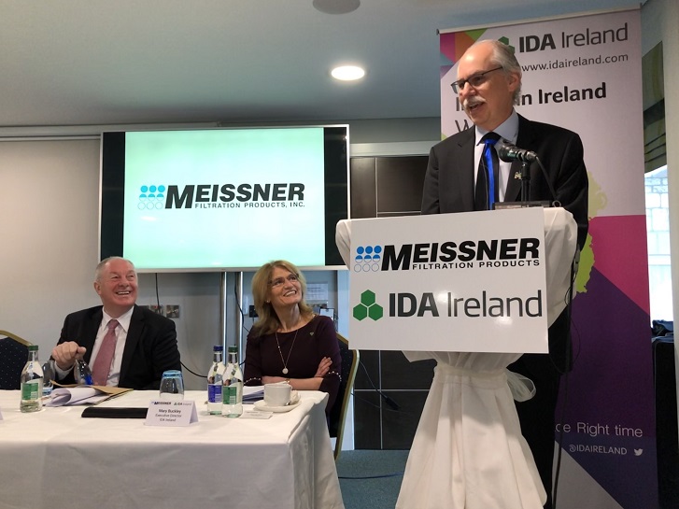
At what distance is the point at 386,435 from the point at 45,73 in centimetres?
324

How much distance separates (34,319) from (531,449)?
3.87m

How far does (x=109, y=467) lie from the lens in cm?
142

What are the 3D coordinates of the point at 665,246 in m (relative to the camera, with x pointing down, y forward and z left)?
(-0.05, 3.64, -2.07)

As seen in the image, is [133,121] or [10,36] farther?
[133,121]

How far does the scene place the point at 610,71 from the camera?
100 inches

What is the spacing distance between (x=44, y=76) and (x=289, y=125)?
5.44 ft

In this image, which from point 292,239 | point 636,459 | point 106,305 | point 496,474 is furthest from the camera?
point 292,239

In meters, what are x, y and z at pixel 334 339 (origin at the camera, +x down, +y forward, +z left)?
(0.41, 2.77, 0.02)

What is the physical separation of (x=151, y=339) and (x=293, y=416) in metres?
1.27

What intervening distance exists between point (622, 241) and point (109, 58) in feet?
9.24

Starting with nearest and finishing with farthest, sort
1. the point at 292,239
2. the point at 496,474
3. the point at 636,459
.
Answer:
1. the point at 496,474
2. the point at 636,459
3. the point at 292,239

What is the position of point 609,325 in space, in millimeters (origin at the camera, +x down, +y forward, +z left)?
(306, 2478, -1164)

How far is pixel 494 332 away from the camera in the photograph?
1.25 metres

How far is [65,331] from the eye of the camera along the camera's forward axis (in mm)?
2755

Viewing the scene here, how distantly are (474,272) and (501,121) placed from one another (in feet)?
2.98

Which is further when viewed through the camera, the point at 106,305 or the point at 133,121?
the point at 133,121

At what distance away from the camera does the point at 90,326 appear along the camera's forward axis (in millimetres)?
2720

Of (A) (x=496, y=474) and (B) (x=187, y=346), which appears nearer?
(A) (x=496, y=474)

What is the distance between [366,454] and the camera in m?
3.99

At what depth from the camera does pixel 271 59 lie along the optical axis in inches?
129

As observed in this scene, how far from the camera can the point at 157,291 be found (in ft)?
14.0

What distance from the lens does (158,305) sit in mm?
4264
